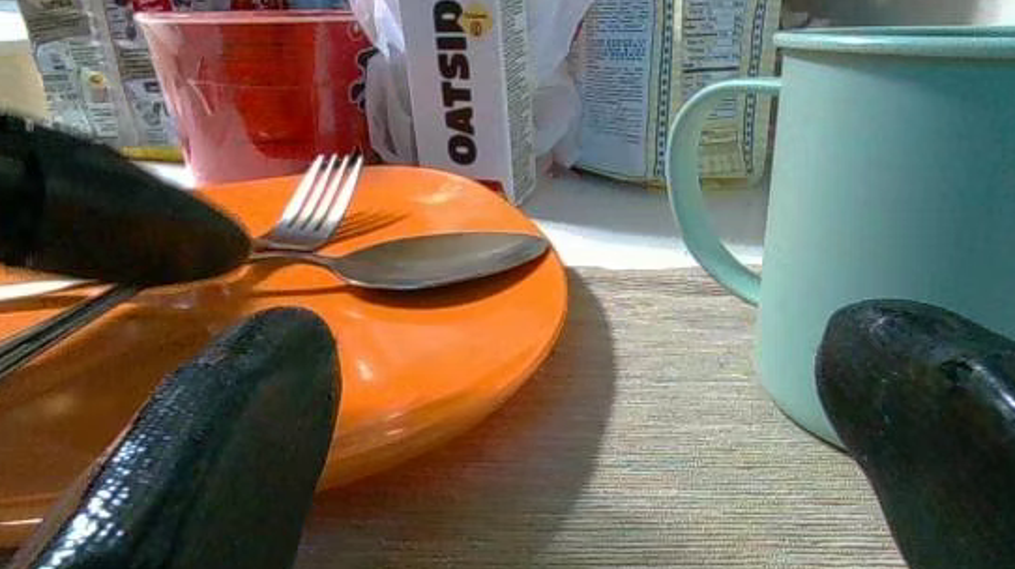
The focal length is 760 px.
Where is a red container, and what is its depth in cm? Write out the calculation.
Pixel: (263, 88)
Endpoints: (166, 98), (362, 92)
Size in the image = √((362 - 166)² + (98 - 92)²) = 196 px
True size ≈ 9.3 cm
Distance from the camera = focal length × true size / size in the image = 760 × 9.3 / 196 = 36.1 cm
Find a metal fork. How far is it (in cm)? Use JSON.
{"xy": [311, 216], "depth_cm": 27.0}
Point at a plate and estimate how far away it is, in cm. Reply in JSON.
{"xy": [424, 375], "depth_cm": 16.5}
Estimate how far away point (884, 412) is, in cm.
8.4
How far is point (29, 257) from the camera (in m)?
0.168
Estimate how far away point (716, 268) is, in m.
0.200
